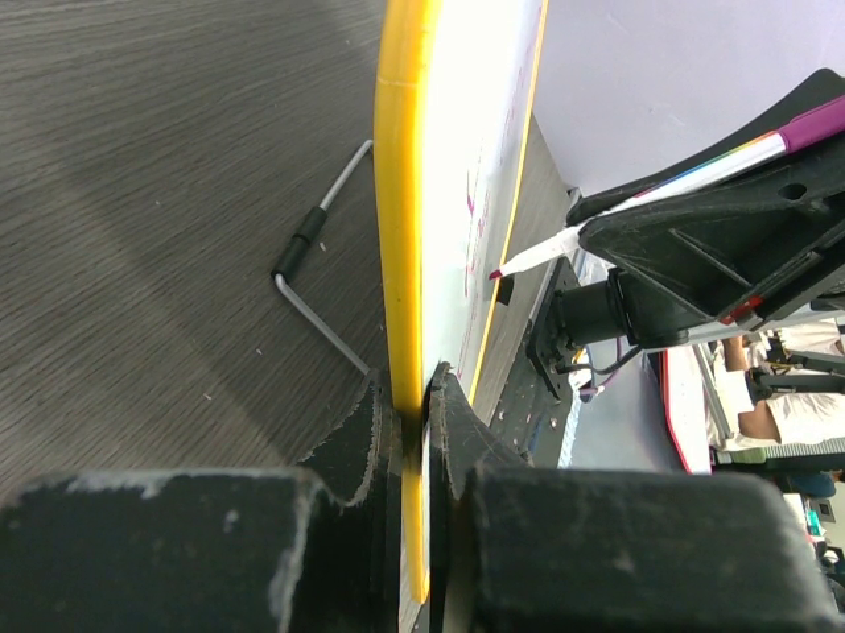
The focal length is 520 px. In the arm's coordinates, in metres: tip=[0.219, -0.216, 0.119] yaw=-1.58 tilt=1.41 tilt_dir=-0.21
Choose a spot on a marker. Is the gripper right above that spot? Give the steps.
Marker: at (820, 124)
Where the gripper would land: (203, 435)
Gap right in the picture: about 0.098 m
Gap up in the picture: about 0.102 m
Picture right, in the arm's axes = (cos(yaw), sin(yaw)) = (cos(-1.58), sin(-1.58)) = (-0.009, -1.000)
Picture up, in the arm's axes = (-sin(yaw), cos(yaw)) = (1.000, -0.009)
Move = gap right * picture right + gap up * picture up = 0.098 * (-0.009, -1.000) + 0.102 * (1.000, -0.009) = (0.101, -0.099) m
New position = tip + move = (0.219, -0.216) + (0.101, -0.099) = (0.320, -0.315) m
Distance to move = sqrt(0.101^2 + (-0.099)^2) = 0.141 m
Lined up (within 0.02 m)? 0.141 >= 0.02, so no
